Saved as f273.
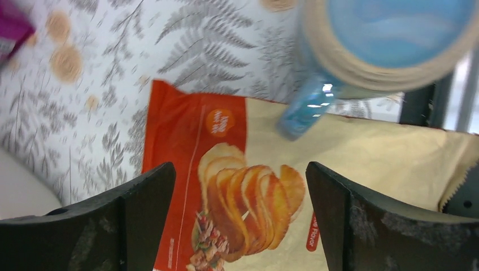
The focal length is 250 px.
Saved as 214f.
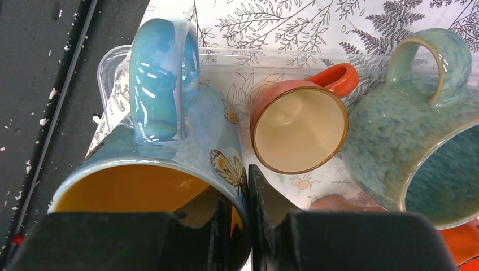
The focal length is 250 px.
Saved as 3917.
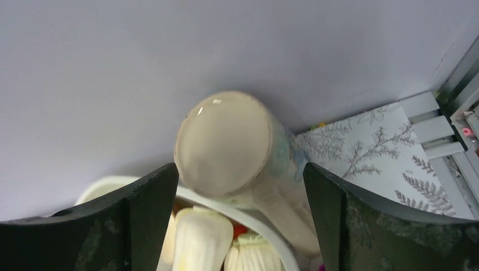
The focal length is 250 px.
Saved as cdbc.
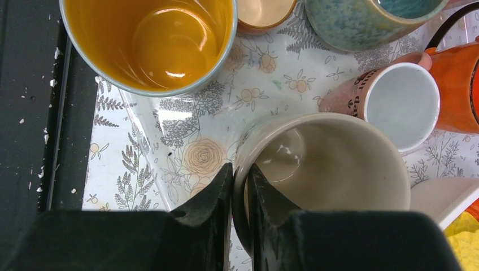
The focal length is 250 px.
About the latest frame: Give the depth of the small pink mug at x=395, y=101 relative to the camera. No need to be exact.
201 mm
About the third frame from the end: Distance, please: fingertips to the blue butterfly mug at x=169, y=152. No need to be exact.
66 mm
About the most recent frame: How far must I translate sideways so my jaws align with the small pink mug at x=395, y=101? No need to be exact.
right by 128 mm
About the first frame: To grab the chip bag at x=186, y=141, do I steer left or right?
left
